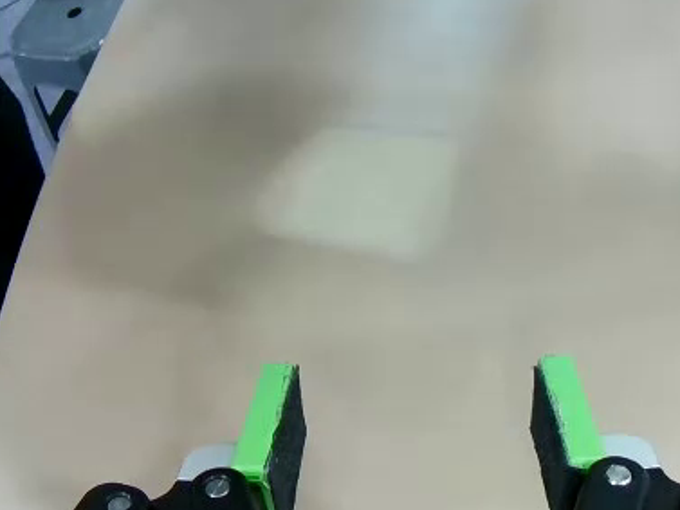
[request] Is the distance from the camera to point x=235, y=98 smaller than the distance from the camera to point x=368, y=255?
[reply] nope
